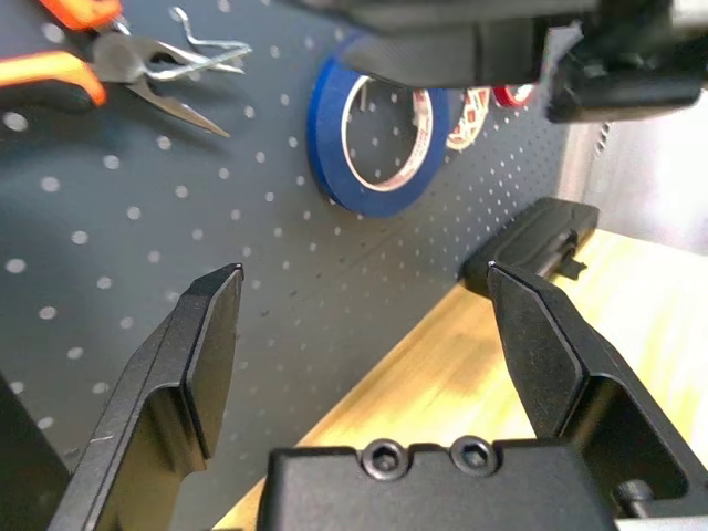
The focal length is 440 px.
How much further away from here is pixel (599,280) than pixel (77,74)?
Close to 33.0 cm.
How much further away from here is pixel (628,321) than pixel (288,300)?
Close to 14.5 cm.
How much further away from here is pixel (696,183) than pixel (104,205)?
Close to 56.3 cm.
So how far is pixel (104,205) from pixel (548,268)?
41.9 cm or so.
